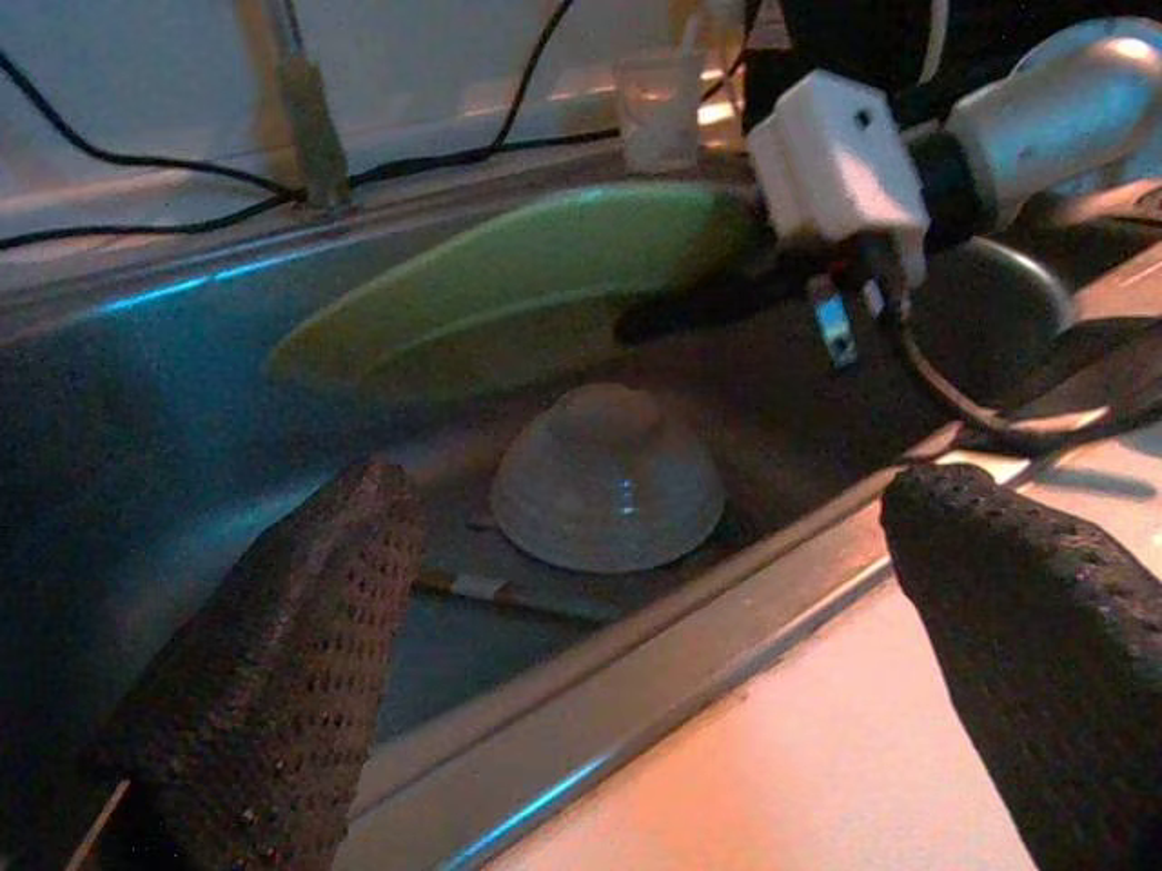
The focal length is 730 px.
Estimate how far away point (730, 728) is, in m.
0.147
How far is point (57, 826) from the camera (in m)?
0.051
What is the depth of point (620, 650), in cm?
16.1
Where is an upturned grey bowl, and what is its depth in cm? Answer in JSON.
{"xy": [609, 479], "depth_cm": 45.7}
